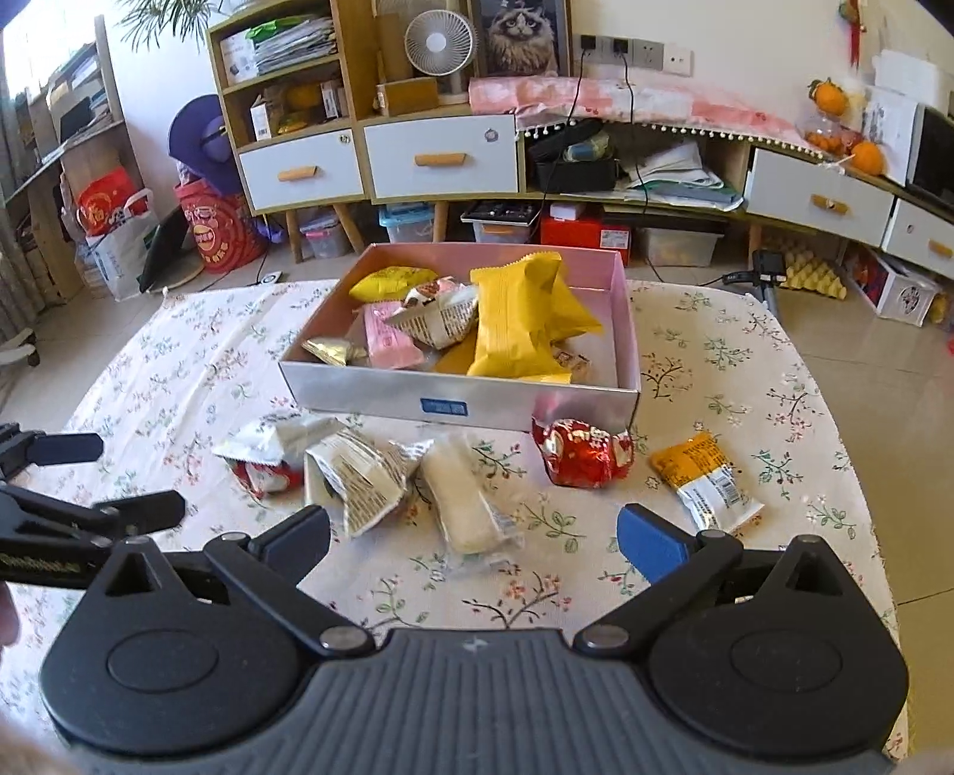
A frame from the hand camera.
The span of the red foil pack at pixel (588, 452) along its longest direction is 6 centimetres.
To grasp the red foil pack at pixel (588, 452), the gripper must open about 4 centimetres.
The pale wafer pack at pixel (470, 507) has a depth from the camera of 23 centimetres.
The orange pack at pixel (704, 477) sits 25 centimetres from the camera.
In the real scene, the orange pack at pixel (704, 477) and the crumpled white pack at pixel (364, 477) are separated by 20 centimetres, point to point.
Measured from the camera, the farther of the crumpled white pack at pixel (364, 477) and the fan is the fan.
